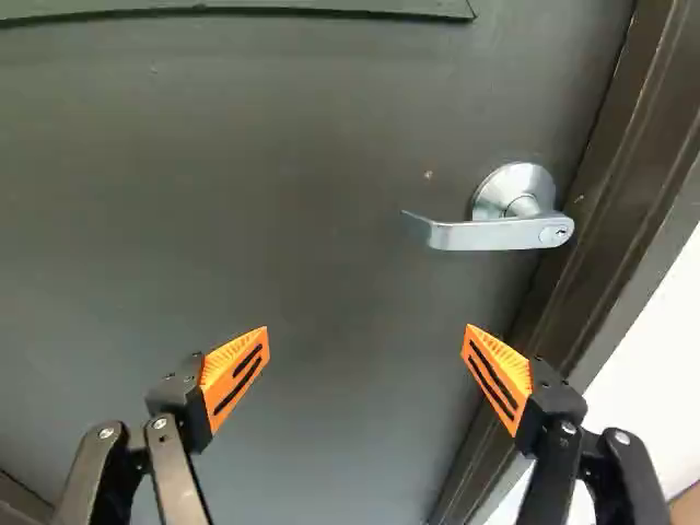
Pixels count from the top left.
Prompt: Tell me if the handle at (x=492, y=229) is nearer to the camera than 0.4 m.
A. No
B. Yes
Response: B

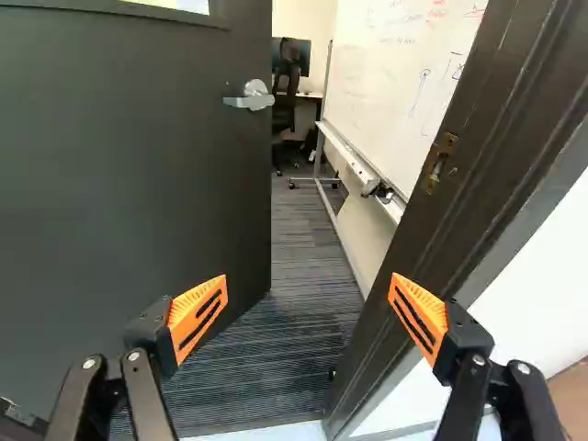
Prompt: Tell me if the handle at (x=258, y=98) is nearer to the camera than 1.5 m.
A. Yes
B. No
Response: A

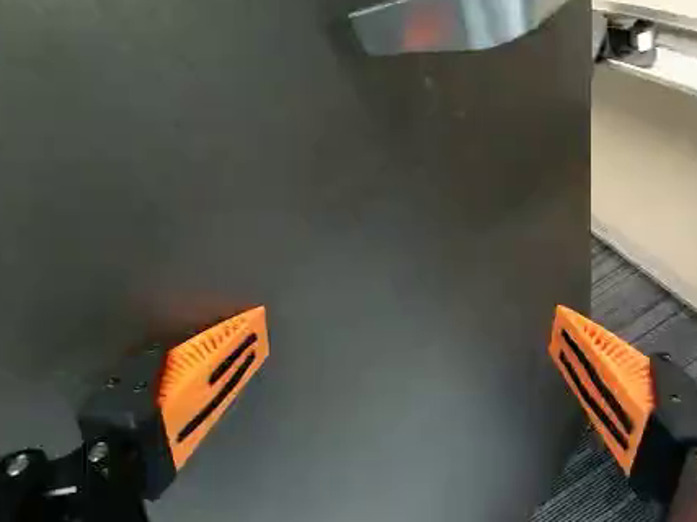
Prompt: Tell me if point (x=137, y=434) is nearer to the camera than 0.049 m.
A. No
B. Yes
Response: A

